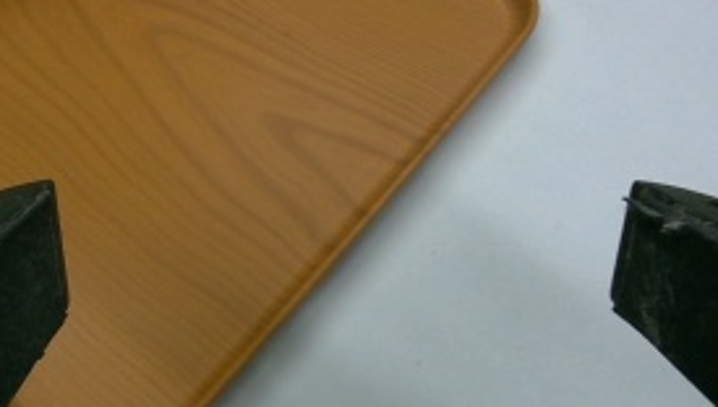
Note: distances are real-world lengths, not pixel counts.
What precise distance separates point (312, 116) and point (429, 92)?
0.049 metres

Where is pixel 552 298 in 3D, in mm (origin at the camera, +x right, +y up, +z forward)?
(63, -31, 200)

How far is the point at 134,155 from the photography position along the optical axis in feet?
0.720

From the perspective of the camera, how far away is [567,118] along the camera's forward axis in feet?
0.759

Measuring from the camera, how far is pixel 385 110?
229 mm

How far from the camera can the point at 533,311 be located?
19.8 centimetres

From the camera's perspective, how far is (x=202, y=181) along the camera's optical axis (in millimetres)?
215

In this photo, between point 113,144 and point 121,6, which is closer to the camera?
point 113,144

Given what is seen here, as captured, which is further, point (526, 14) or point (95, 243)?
point (526, 14)

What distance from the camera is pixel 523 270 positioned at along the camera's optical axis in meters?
0.204

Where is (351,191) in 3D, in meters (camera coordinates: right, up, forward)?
(-0.004, 0.005, 0.213)

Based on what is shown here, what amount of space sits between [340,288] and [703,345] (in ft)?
0.420

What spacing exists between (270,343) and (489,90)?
5.24 inches

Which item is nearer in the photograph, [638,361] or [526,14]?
[638,361]

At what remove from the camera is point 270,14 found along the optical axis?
9.94 inches

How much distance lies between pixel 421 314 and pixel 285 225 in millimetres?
56

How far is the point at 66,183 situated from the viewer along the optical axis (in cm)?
21.4

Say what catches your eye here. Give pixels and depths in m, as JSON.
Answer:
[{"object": "wooden tray", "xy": [129, 87], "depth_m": 0.234}]
